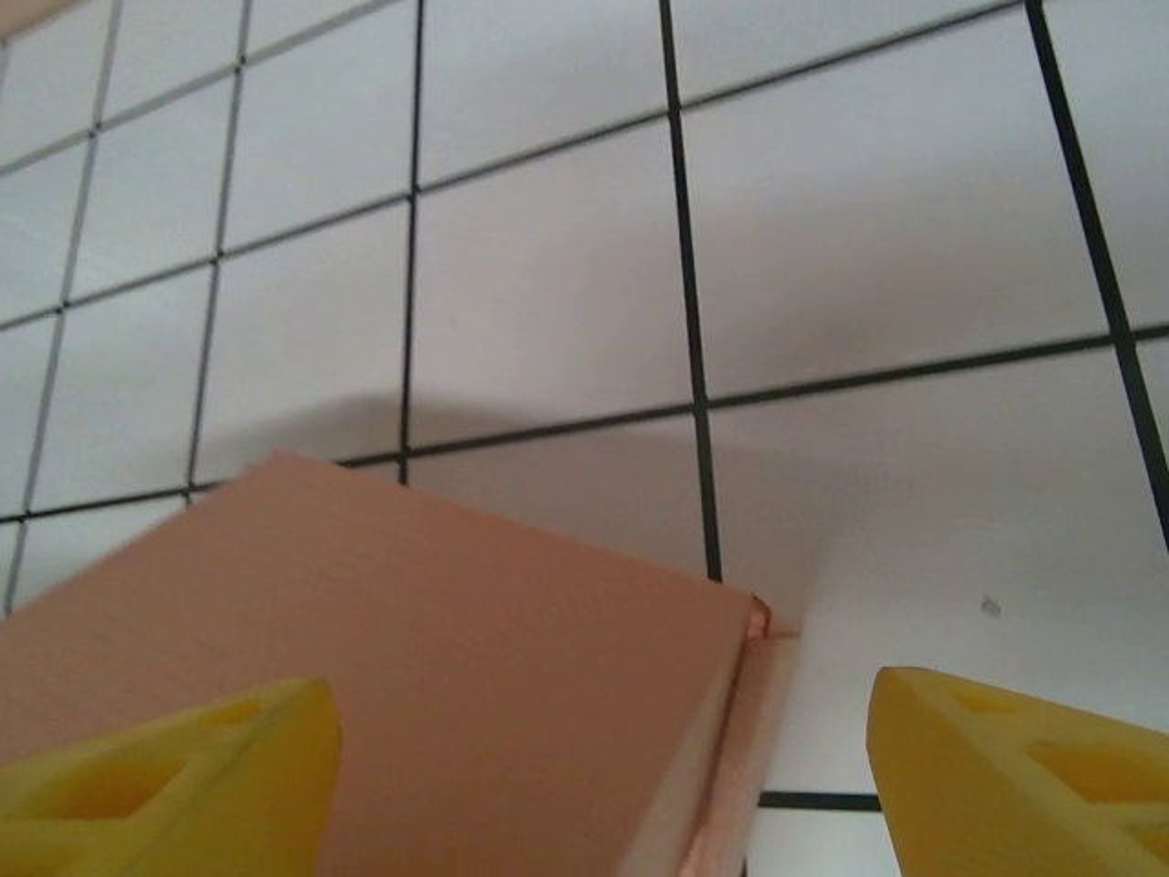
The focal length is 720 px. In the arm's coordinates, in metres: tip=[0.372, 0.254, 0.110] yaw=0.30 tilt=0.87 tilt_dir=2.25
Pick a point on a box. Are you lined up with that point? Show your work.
Box: pixel (561, 704)
Where the gripper would land, going straight down: (692, 704)
Offset right in the image ≈ -0.022 m
Offset up in the image ≈ 0.000 m
Image right, in the arm's axes = (cos(yaw), sin(yaw)) = (cos(0.30), sin(0.30)) = (0.955, 0.296)
Image up, in the arm's axes = (-sin(yaw), cos(yaw)) = (-0.296, 0.955)
Move = offset right * image right + offset up * image up = -0.022 * (0.955, 0.296) + 0.000 * (-0.296, 0.955) = (-0.021, -0.007) m
Goal = tip + move = (0.372, 0.254) + (-0.021, -0.007) = (0.351, 0.247) m
Distance to move = sqrt((-0.021)^2 + (-0.007)^2) = 0.022 m
Lined up (within 0.02 m)? 0.022 >= 0.02, so no
